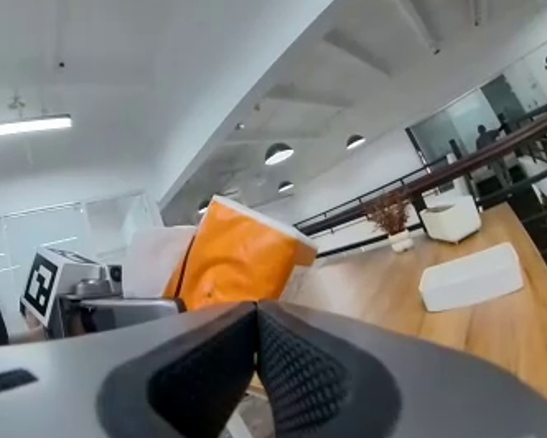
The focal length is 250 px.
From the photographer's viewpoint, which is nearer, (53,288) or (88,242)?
(53,288)

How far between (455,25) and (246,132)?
20.752ft

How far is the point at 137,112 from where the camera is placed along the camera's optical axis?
13.135 feet

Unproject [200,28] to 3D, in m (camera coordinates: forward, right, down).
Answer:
(2.410, -0.878, -2.305)

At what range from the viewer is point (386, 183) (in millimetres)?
8150

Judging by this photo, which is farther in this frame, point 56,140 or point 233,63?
point 56,140

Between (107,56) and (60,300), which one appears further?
(107,56)

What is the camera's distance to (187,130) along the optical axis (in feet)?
10.244

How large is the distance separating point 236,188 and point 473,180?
23.303 ft

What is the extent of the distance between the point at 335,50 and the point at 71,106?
5282mm

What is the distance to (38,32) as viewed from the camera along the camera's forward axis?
1.743m

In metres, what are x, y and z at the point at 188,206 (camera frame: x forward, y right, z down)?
(7.190, -2.534, -0.331)

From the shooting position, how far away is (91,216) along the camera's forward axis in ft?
11.629

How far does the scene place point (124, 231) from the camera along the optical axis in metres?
3.892

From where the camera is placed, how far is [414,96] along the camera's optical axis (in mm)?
6844

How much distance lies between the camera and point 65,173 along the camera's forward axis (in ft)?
10.912

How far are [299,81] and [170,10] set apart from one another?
3.499m

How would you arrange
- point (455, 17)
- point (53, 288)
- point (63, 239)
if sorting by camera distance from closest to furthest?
1. point (53, 288)
2. point (63, 239)
3. point (455, 17)

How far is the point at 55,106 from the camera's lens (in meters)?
2.888

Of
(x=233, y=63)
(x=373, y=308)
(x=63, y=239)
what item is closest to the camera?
(x=373, y=308)

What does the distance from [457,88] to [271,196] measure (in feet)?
23.412

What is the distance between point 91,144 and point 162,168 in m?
1.450

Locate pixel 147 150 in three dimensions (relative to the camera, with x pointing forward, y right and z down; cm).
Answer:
(430.5, -243.1, -127.2)
